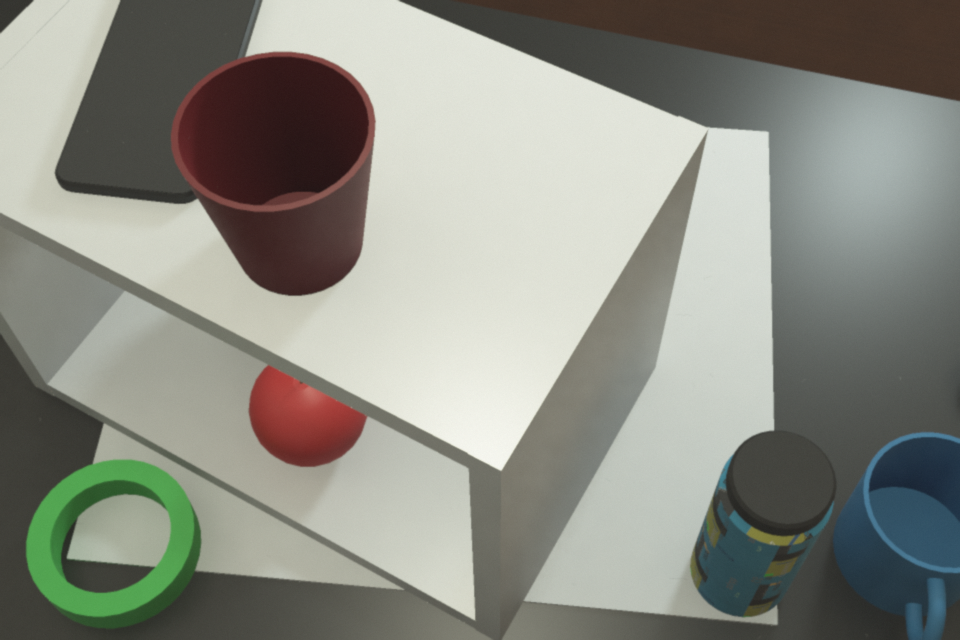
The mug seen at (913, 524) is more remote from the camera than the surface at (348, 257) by 0.221m.
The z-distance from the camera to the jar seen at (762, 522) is 0.686m.
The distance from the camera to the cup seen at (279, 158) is 0.636m.
